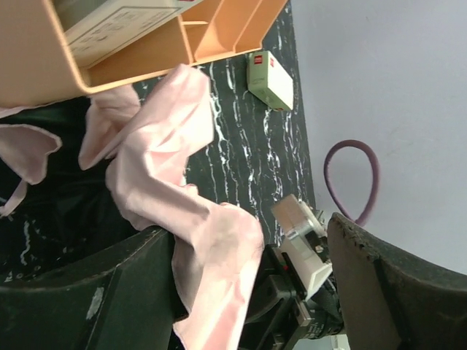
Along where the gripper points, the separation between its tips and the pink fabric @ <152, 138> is 17 mm.
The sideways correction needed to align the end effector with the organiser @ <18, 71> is 100 mm to the left.
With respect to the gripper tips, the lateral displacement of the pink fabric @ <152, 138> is 44 mm to the left.
